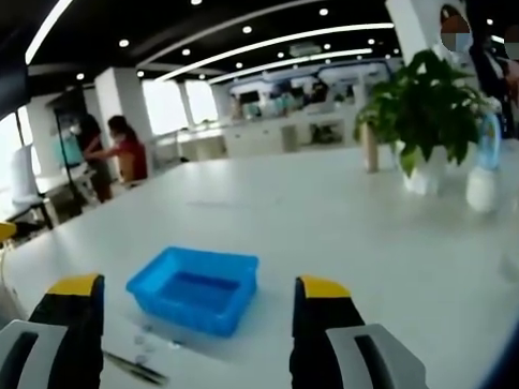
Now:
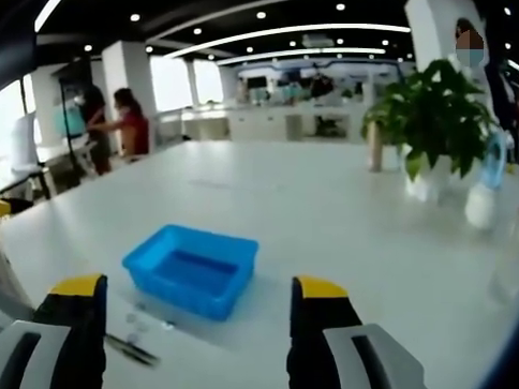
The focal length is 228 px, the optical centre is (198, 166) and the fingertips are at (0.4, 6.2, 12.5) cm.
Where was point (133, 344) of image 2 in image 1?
[142, 364]
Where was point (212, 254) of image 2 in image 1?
[214, 273]
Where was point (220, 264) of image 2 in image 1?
[222, 281]
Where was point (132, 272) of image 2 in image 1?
[137, 296]
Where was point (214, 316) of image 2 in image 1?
[219, 332]
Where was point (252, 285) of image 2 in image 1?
[255, 301]
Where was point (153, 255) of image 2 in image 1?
[157, 278]
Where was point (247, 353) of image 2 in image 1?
[251, 366]
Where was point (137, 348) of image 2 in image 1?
[146, 369]
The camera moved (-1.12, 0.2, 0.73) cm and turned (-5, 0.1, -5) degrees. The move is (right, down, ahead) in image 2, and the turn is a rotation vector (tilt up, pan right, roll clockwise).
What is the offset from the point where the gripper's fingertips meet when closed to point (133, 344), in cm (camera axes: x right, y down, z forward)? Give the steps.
Same point in image 1: (142, 364)
Lens distortion: too large to triangulate
Depth by eye ≈ 20.9 cm
Right of the camera ≈ -7.9 cm
Down from the camera ≈ 21.9 cm
From the fingertips = (right, down, depth) - fingertips = (-7.9, 21.9, 20.9) - (0.4, 6.2, 12.5) = (-8.3, 15.7, 8.4) cm
Between the fingers? no
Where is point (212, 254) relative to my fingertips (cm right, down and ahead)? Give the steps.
Same point in image 1: (214, 273)
Lens distortion: small
Corrected for the turn = (214, 273) rotated by (5, -0.1, 5) degrees = (205, 251)
Disparity in x = 205 - 212 = -7 px, too small to triangulate
Depth by eye ≈ 34.7 cm
Right of the camera ≈ 2.3 cm
Down from the camera ≈ 14.2 cm
From the fingertips = (right, down, depth) - fingertips = (2.3, 14.2, 34.7) - (0.4, 6.2, 12.5) = (1.9, 8.0, 22.2) cm
Between the fingers? no
